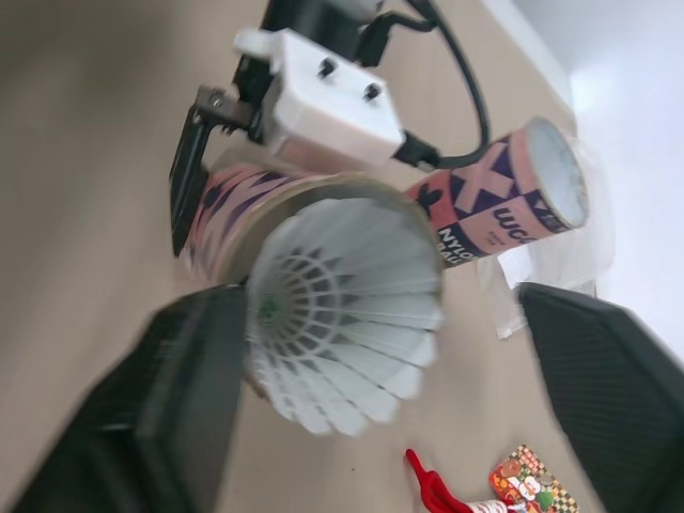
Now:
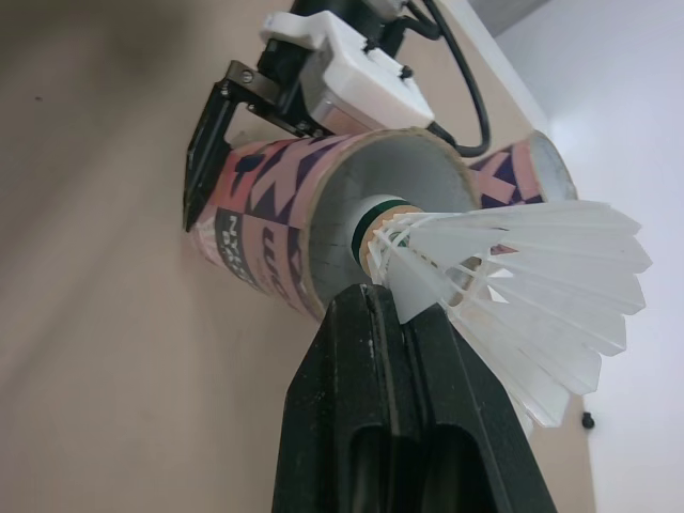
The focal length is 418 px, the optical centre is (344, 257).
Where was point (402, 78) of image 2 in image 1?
[369, 97]
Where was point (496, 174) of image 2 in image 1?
[494, 167]
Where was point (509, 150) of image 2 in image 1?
[507, 140]
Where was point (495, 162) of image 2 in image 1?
[493, 153]
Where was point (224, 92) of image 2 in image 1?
[196, 118]
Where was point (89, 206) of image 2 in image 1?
[77, 242]
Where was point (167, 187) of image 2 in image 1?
[155, 211]
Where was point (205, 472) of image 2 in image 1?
hidden
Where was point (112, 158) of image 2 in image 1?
[97, 189]
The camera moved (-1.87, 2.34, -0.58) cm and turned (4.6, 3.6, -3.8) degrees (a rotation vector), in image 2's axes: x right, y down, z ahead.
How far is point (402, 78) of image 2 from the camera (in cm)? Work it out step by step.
Same point in image 1: (369, 97)
Lens distortion: small
Without the rotation = (369, 97) rotated by (-4.6, -3.6, 3.8) degrees = (352, 136)
Shift in y = 136 − 78 = 58 px
Pixels from centre = 136 − 257 = -121 px
Depth = (focal length × move down − pixels from centre × move ahead) / shift = (418 × 2.34 − (-121) × (-0.58)) / 58 = (978.12 − 70.18) / 58 = 907.94 / 58 = 15.7 cm
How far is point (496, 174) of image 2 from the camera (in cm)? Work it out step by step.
Same point in image 1: (494, 167)
Lens distortion: small
Without the rotation = (494, 167) rotated by (-4.6, -3.6, 3.8) degrees = (468, 212)
Shift in y = 212 − 174 = 38 px
Pixels from centre = 212 − 257 = -45 px
Depth = (focal length × move down − pixels from centre × move ahead) / shift = (418 × 2.34 − (-45) × (-0.58)) / 38 = (978.12 − 26.1) / 38 = 952.02 / 38 = 25.1 cm
